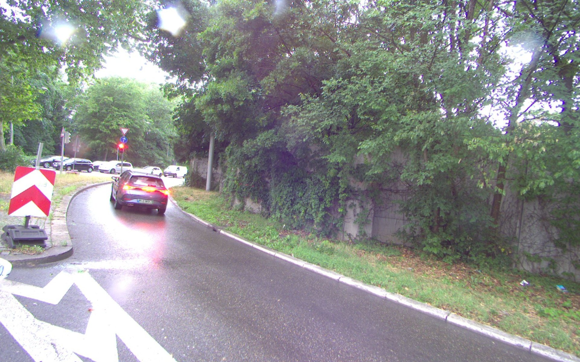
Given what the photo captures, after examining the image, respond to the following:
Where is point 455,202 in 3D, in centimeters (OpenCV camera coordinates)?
(409, 33, 739)

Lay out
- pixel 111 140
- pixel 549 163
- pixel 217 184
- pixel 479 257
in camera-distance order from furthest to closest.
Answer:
pixel 111 140 → pixel 217 184 → pixel 479 257 → pixel 549 163

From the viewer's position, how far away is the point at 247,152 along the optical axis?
30.0 feet

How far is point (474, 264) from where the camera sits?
7.45m

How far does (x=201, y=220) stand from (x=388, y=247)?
264 inches

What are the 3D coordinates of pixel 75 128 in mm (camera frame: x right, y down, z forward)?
(-38167, -10281, 52673)

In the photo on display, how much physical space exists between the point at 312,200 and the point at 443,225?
362 cm

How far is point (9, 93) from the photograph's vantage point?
17.9 meters

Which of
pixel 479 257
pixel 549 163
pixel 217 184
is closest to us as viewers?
pixel 549 163

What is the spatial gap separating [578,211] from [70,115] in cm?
7318

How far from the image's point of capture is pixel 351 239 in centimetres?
932

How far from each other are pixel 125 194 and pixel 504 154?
10.7 meters

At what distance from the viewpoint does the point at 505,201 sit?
7.90m

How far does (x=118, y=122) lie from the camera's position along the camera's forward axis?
52.1 meters

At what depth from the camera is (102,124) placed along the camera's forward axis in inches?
2043

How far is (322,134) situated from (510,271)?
5483 millimetres

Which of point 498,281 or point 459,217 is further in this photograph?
point 459,217

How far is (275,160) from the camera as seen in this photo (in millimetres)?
9649

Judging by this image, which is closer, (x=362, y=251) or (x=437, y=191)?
(x=437, y=191)

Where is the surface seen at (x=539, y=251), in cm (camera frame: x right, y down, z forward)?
(605, 146, 728)

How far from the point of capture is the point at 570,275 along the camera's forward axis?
6.84 m

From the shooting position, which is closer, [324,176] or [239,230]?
[324,176]

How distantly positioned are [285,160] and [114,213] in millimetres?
6140
